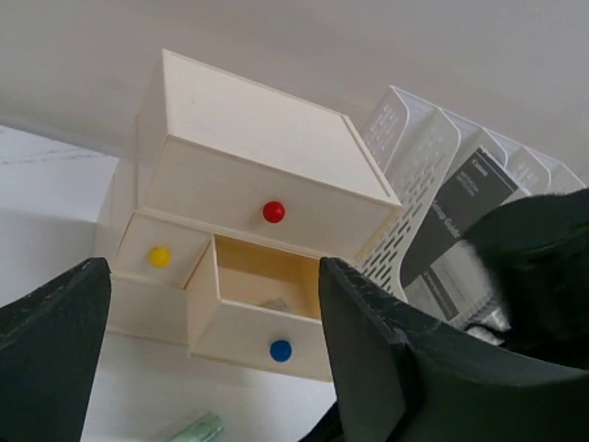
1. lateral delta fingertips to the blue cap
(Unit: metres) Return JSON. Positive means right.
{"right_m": 0.050}
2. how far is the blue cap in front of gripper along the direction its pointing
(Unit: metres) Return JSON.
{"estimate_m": 0.104}
